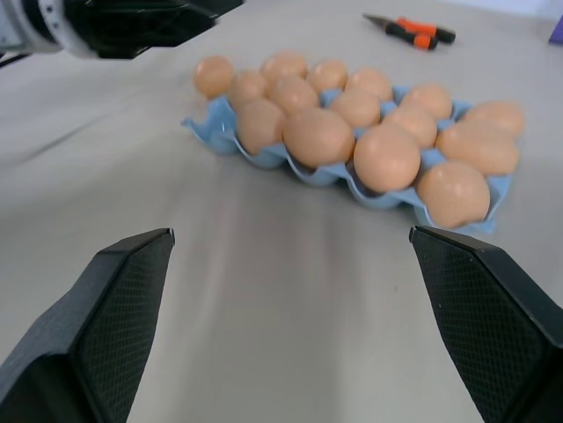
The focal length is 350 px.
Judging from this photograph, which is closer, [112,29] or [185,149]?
[112,29]

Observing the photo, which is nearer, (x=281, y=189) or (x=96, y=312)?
(x=96, y=312)

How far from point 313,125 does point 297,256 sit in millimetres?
90

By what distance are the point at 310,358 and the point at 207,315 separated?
59mm

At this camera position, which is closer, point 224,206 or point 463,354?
point 463,354

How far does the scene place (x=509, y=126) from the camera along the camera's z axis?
256 millimetres

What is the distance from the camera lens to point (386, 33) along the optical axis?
0.52m

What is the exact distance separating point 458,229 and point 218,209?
0.16 meters

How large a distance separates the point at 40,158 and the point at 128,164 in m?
0.08

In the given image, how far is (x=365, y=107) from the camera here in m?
0.27

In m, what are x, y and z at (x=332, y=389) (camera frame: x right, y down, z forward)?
(0.025, 0.082, 0.156)

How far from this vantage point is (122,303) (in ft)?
0.22

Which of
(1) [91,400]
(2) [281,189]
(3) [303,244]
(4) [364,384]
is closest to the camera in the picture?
(1) [91,400]

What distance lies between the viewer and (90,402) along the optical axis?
0.191ft

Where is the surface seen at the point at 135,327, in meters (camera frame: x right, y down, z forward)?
(-0.030, 0.025, 0.073)

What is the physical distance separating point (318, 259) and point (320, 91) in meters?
0.17

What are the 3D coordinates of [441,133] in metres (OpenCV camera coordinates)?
(0.118, -0.055, 0.249)

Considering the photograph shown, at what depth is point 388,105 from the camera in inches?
11.11

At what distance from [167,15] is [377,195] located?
6.87 inches

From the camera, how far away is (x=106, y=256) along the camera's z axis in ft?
0.24

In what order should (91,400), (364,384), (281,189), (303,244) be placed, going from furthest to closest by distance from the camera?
(281,189), (303,244), (364,384), (91,400)

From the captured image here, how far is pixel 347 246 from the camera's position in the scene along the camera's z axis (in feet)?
0.72

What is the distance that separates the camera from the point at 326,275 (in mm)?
204
